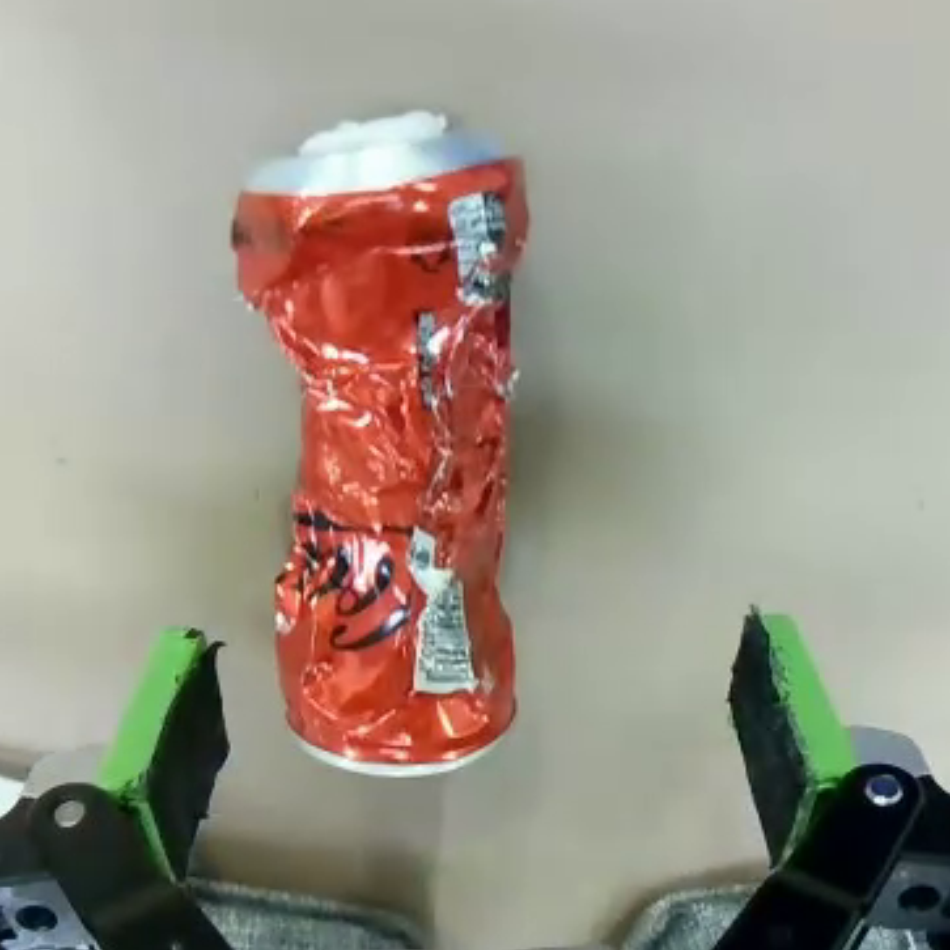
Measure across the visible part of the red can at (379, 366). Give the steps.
Real span ≈ 12.8 cm
Edge pixels: (379, 119), (379, 775)
Apparent span = 775 - 119 = 656 px
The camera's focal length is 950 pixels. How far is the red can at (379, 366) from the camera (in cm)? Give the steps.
Distance from the camera = focal length · real span / apparent span = 950 · 12.8 / 656 = 18.5 cm
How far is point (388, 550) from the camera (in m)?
0.182
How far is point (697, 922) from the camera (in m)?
0.247
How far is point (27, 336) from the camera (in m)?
0.200
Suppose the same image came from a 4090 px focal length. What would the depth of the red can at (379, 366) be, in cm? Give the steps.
Distance from the camera = focal length · real span / apparent span = 4090 · 12.8 / 656 = 79.8 cm
